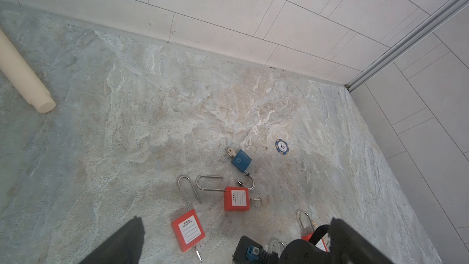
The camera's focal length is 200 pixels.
(1) Tell me how far the end effector's fingertips are from the red padlock seen at column 236, row 194.
Solution: 298 millimeters
